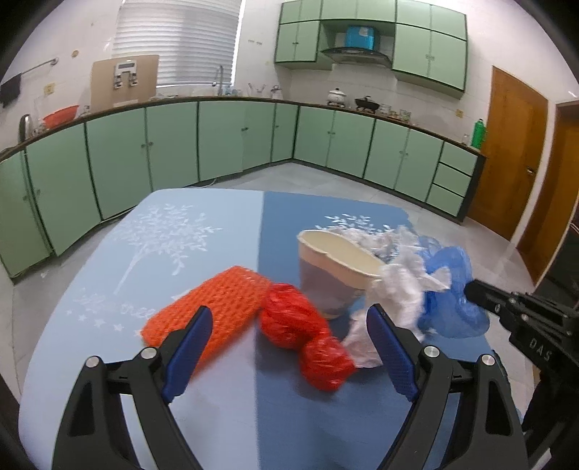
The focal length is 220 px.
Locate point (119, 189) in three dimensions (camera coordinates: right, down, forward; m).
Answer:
(-1.138, -0.377, 1.119)

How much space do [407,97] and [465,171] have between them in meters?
1.125

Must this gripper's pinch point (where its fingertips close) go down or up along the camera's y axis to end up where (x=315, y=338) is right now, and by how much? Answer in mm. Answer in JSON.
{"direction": "down", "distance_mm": 33}

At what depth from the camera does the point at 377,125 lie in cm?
184.9

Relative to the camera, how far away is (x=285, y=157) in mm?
2463

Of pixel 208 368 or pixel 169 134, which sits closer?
pixel 208 368

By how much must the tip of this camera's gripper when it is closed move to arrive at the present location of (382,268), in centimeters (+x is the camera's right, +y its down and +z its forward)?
(6.8, -1.8, 2.1)

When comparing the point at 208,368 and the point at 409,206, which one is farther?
the point at 409,206

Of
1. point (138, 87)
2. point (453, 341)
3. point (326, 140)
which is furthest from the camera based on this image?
point (326, 140)

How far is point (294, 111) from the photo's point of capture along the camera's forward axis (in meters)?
2.213

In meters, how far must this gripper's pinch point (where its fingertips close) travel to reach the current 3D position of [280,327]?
0.041

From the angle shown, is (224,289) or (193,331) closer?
(193,331)

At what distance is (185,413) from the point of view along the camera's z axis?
120 mm

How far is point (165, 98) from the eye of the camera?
42.57 inches

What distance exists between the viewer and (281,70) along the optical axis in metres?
2.326

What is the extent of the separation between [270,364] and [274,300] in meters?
0.065

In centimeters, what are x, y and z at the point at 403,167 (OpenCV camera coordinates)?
(112.6, -78.0, 189.3)

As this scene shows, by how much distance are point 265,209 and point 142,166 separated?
1.349 meters

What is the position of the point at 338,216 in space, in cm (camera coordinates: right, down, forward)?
(9.0, -5.4, 40.1)

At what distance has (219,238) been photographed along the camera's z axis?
0.309 metres

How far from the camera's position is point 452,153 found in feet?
4.984

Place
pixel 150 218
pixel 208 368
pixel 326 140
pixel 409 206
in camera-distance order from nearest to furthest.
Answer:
pixel 208 368 → pixel 150 218 → pixel 409 206 → pixel 326 140

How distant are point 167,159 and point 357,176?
1854mm

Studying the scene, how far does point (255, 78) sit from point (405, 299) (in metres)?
2.898

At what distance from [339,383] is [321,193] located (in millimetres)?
1809

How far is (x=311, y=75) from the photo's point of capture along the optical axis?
7.783 ft

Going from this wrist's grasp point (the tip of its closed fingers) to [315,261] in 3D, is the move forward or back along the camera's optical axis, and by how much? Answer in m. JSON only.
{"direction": "forward", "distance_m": 0.065}
